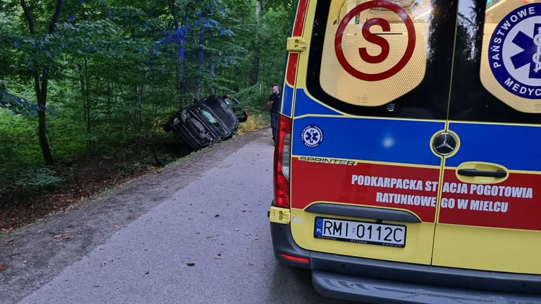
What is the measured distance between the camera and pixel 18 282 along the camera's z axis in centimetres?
341

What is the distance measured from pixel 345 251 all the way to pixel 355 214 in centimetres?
28

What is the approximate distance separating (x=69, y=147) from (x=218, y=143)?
5.27 meters

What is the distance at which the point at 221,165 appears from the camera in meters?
8.92

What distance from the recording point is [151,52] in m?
10.2

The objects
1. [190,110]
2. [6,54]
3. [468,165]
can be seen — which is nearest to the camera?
[468,165]

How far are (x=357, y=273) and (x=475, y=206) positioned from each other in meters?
0.87

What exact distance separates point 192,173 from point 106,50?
3.48 meters

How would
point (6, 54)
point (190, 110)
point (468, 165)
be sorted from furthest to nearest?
point (190, 110) > point (6, 54) > point (468, 165)

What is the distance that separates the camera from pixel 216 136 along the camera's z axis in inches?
473

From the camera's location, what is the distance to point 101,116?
12.0m

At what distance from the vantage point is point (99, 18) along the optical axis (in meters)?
10.1

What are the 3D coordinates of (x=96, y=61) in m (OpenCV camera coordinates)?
(-4.63, -2.42, 10.21)

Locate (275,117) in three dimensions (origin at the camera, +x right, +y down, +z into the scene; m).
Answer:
(0.16, -1.01, 11.14)

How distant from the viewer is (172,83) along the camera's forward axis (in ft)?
40.8

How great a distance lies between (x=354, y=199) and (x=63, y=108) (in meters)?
12.0

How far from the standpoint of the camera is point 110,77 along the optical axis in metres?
10.9

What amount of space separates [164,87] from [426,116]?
10837 millimetres

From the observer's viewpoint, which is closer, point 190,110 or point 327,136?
point 327,136

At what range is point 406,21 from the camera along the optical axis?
2365 millimetres

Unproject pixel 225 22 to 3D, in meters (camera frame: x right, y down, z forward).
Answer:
(-1.55, -4.48, 13.27)

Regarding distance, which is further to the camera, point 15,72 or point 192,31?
point 192,31

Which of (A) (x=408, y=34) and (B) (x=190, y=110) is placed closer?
(A) (x=408, y=34)
